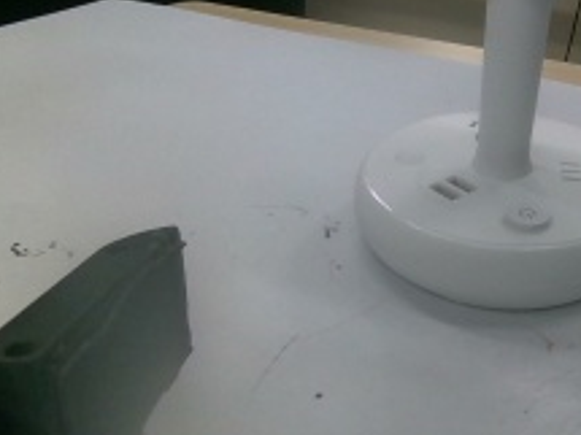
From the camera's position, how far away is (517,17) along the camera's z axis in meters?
0.186

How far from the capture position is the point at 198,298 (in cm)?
22.4

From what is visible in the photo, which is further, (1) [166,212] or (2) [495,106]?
(1) [166,212]

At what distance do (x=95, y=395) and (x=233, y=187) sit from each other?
22.2 cm

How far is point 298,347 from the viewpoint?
196 mm

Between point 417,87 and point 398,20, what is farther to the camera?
point 398,20

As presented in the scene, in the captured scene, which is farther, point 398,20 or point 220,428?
point 398,20

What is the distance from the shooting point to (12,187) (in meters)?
0.313

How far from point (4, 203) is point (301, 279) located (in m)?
0.159

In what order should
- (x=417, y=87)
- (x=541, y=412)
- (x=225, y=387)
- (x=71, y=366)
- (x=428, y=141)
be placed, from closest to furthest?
(x=71, y=366) < (x=541, y=412) < (x=225, y=387) < (x=428, y=141) < (x=417, y=87)

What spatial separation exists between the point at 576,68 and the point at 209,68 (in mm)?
290

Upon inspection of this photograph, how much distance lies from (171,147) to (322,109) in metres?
0.093

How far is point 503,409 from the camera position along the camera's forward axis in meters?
0.164

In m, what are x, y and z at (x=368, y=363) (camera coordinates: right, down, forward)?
(0.025, 0.047, 0.187)

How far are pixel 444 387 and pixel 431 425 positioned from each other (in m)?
0.015

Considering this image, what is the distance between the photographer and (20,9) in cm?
92.5

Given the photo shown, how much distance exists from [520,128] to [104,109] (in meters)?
0.275

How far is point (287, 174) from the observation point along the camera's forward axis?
0.977 feet

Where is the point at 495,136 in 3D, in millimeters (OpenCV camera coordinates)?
(77, -30, 211)

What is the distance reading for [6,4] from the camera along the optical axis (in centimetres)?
90.8

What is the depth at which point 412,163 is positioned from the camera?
0.235m

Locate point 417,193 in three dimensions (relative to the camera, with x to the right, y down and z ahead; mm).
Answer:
(47, -9, 214)

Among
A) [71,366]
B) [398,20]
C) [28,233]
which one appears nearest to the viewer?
[71,366]
